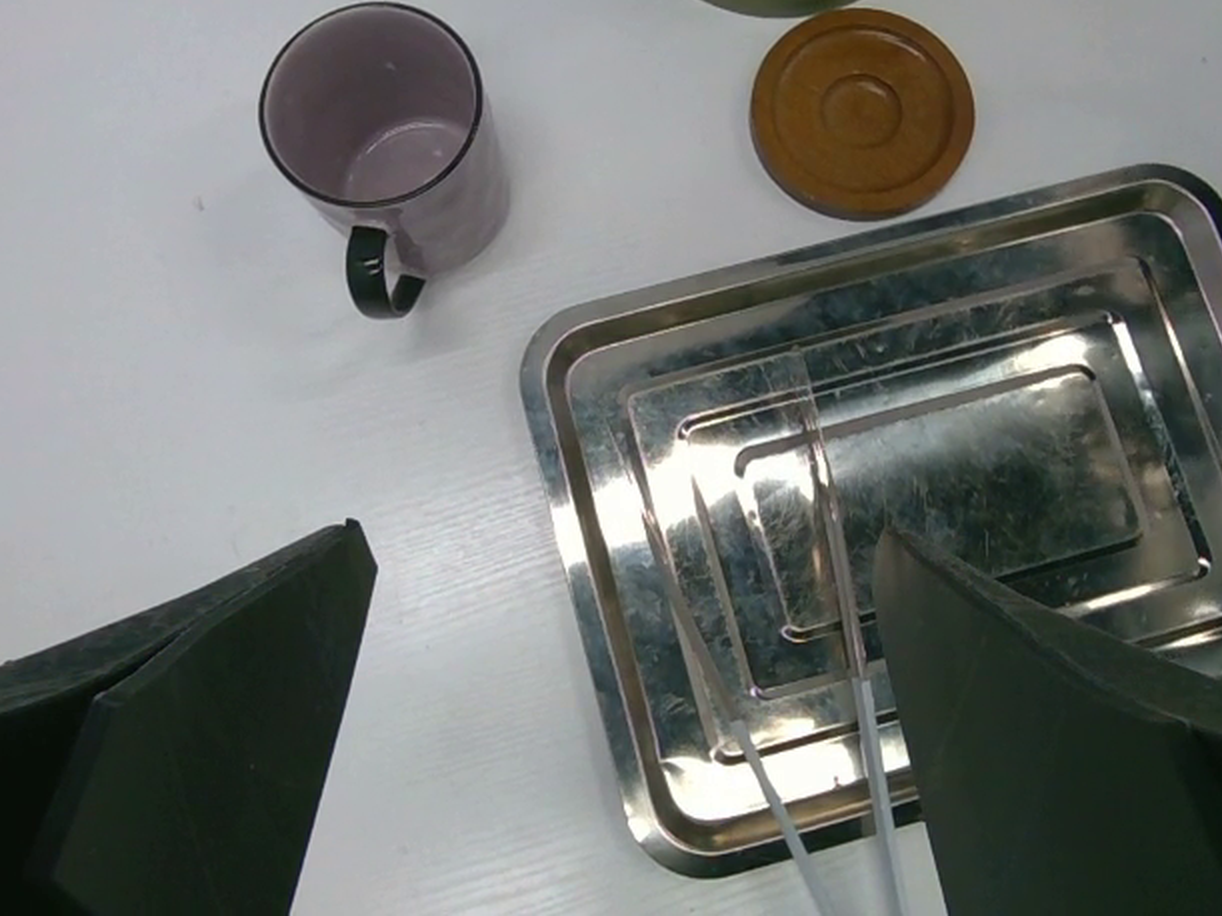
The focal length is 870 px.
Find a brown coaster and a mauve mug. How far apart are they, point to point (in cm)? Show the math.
Brown coaster: at (861, 95), depth: about 42.6 cm
Mauve mug: at (373, 107), depth: about 39.4 cm
Difference in the image plane: about 23.1 cm
Depth difference = 42.6 - 39.4 = 3.2 cm
Distance = sqrt(difference in the image plane^2 + depth difference^2) = sqrt(23.1^2 + 3.2^2) = 23.3 cm
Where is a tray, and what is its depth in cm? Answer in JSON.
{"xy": [1025, 341], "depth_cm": 41.0}
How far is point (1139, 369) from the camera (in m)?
0.407
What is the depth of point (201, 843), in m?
0.094
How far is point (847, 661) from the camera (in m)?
0.383
